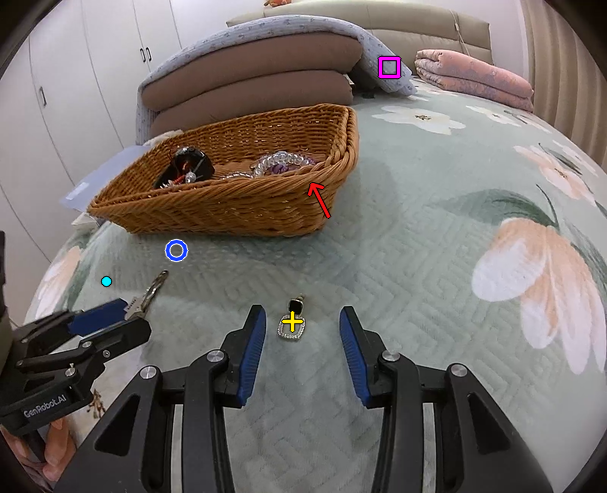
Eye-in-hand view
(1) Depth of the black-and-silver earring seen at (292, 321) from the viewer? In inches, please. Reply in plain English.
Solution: From the look of it, the black-and-silver earring seen at (292, 321) is 5.2 inches from the camera.
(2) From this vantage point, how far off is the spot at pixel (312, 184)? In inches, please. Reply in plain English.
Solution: The spot at pixel (312, 184) sits 4.5 inches from the camera.
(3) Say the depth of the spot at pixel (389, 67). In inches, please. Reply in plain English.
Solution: Along the camera's viewing axis, the spot at pixel (389, 67) is 16.9 inches out.
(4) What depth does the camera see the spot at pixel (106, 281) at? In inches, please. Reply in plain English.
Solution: The spot at pixel (106, 281) is at a depth of 7.2 inches.
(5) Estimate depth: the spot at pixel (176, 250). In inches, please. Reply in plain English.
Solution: From the viewpoint of this photo, the spot at pixel (176, 250) is 7.6 inches away.
